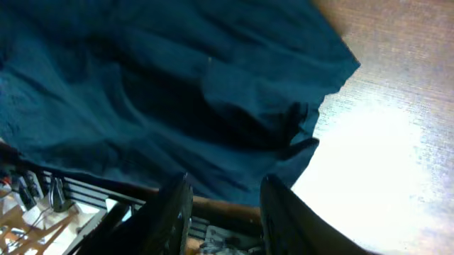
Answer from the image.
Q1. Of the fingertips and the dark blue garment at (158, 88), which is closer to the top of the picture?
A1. The dark blue garment at (158, 88).

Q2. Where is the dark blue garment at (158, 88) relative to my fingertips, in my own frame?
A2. Left: 6.9 cm; up: 0.9 cm; forward: 15.8 cm.

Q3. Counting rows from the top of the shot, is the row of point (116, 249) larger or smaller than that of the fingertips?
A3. Larger.

